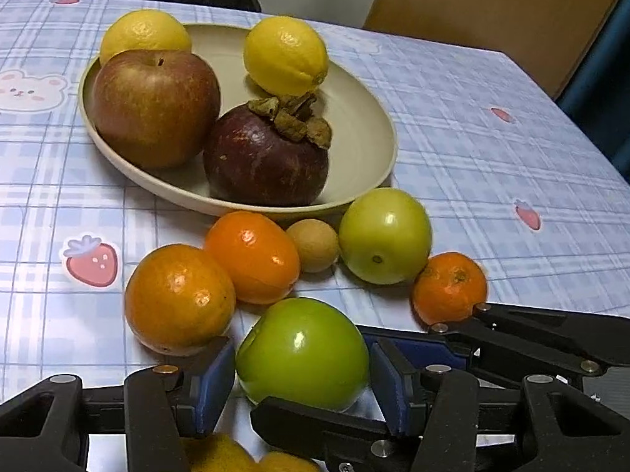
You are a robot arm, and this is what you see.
Which way should the wrist shift in the image, left or right, to go from hovering above the apple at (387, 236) to hovering above the lemon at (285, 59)?
Left

If the apple tows the lemon behind it, which way is the pair heading in the image, right or left?
Right

